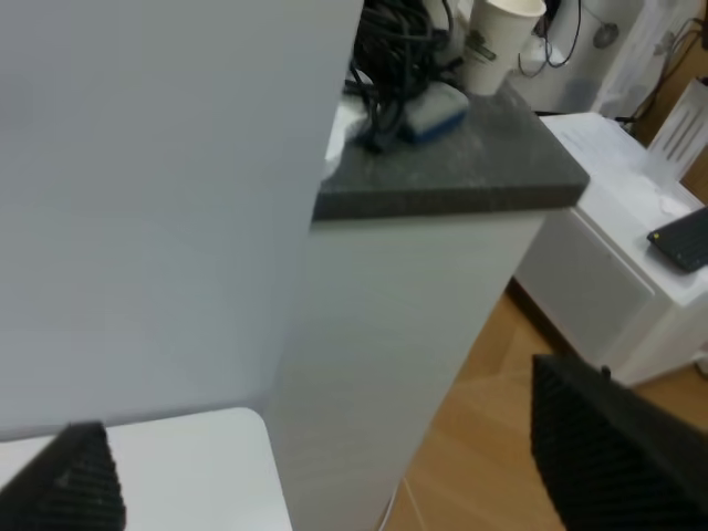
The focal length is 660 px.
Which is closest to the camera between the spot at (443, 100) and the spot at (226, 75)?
The spot at (226, 75)
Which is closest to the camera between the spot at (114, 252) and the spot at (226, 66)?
The spot at (226, 66)
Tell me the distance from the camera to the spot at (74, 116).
Around 37.9 centimetres
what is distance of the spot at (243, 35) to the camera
Around 37.3 centimetres
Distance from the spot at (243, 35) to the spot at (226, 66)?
Around 2.1 centimetres
